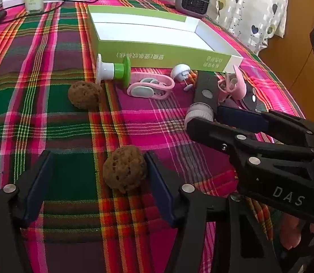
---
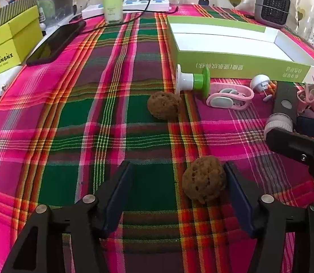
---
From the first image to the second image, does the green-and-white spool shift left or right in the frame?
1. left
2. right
2

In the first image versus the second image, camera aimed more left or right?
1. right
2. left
1

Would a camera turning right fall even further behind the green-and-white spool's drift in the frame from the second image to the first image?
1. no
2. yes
2

